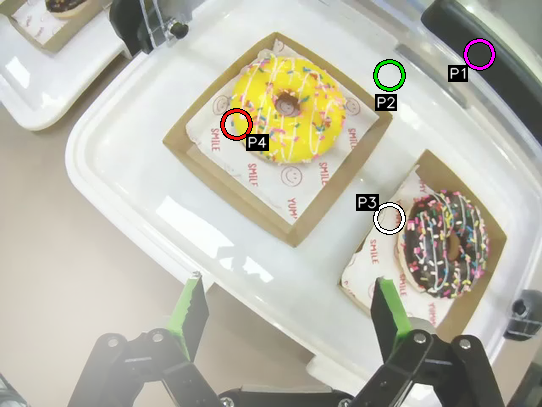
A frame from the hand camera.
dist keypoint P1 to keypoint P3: 0.186 metres.
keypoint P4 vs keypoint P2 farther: Keypoint P2.
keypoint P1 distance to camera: 0.071 metres.
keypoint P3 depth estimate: 0.244 metres.
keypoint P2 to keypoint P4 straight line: 0.173 metres.
